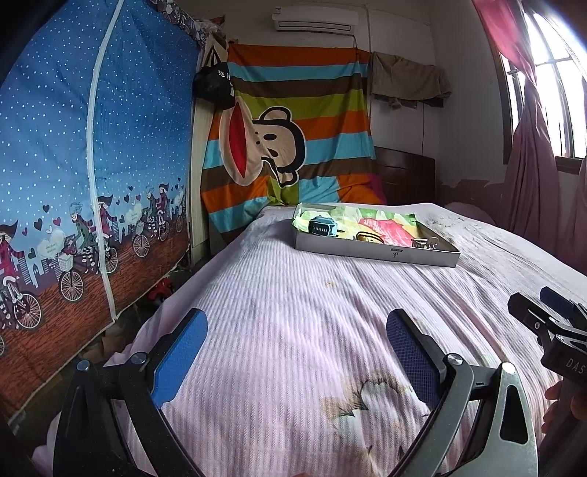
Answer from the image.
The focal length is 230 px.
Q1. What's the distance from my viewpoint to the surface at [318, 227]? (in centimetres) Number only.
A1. 39

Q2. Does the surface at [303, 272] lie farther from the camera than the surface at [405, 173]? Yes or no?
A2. No

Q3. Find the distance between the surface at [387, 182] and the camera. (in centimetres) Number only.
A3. 174

